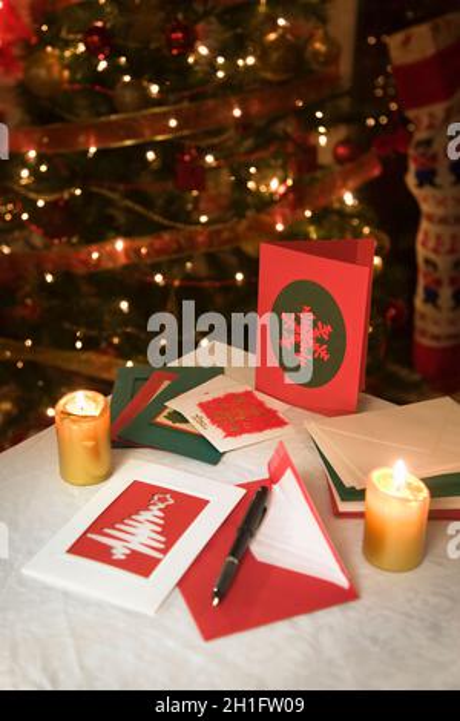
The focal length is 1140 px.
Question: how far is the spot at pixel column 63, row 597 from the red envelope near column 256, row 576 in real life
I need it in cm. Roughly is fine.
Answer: approx. 13cm

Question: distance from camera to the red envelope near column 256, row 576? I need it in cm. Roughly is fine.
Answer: approx. 78cm

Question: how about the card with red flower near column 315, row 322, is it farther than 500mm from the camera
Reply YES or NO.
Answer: YES

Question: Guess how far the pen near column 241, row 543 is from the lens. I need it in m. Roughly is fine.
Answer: approx. 0.79m

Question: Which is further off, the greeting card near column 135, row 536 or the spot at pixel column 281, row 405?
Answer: the spot at pixel column 281, row 405

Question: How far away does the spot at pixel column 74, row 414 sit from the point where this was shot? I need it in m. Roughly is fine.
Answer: approx. 0.87m

